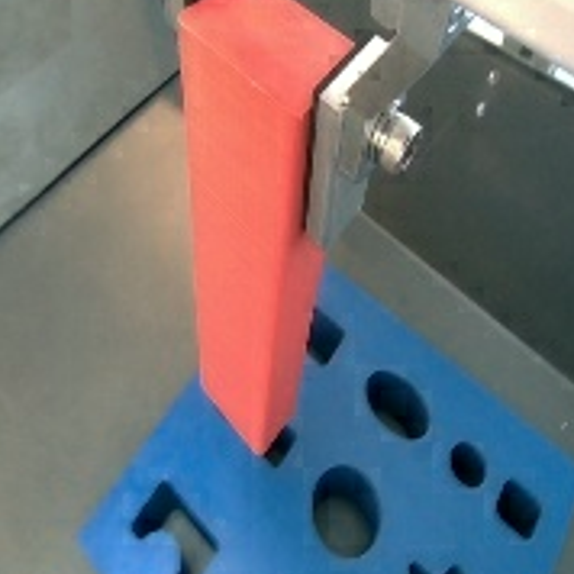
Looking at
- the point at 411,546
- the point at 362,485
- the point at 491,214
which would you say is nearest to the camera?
the point at 411,546

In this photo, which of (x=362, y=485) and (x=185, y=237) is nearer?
(x=362, y=485)

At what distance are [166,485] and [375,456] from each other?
138 millimetres

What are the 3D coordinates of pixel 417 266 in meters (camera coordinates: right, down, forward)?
(0.116, -0.015, 0.463)

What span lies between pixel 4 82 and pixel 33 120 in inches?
1.53

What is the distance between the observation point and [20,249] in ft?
1.530

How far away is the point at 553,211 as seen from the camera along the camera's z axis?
15.04 inches

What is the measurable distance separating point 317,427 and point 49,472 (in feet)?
0.684

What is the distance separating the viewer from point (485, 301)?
1.443 feet

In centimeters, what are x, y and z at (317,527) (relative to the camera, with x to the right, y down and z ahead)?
(2.1, 12.6, 35.9)

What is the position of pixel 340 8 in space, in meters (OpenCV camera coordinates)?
(0.046, -0.181, 0.433)

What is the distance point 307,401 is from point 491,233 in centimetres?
18.7

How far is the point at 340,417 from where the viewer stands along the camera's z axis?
347mm

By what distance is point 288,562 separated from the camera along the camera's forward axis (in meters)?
0.307

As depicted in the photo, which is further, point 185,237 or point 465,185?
point 185,237

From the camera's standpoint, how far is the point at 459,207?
42.7 cm

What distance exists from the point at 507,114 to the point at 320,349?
0.626 feet

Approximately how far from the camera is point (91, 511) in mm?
365

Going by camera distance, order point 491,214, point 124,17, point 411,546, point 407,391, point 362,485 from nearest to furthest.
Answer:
point 411,546
point 362,485
point 407,391
point 491,214
point 124,17

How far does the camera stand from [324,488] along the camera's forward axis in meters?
0.350

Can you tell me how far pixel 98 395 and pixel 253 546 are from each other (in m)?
0.171

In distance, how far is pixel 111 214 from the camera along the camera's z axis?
486mm

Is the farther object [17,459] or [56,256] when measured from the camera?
[56,256]
